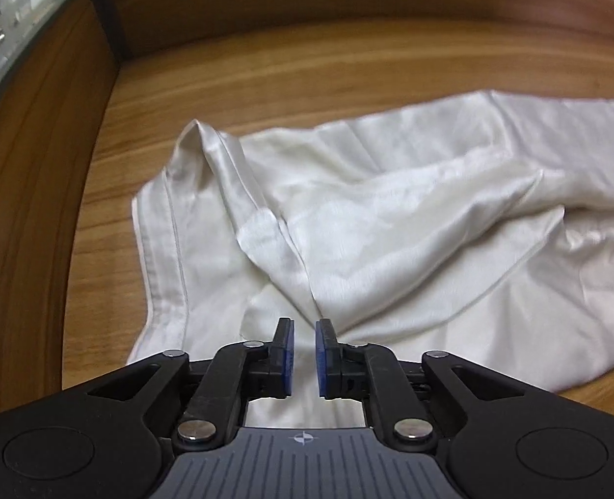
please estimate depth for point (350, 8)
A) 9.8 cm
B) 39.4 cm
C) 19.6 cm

B) 39.4 cm

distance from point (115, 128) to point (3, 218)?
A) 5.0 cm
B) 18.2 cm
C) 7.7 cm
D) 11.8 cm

B) 18.2 cm

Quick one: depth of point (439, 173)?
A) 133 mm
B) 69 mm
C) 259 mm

C) 259 mm

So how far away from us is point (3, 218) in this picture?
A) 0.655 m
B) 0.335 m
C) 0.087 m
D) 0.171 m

D) 0.171 m

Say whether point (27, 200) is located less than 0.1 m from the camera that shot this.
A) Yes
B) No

B) No

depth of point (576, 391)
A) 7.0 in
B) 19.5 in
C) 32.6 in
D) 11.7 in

A) 7.0 in

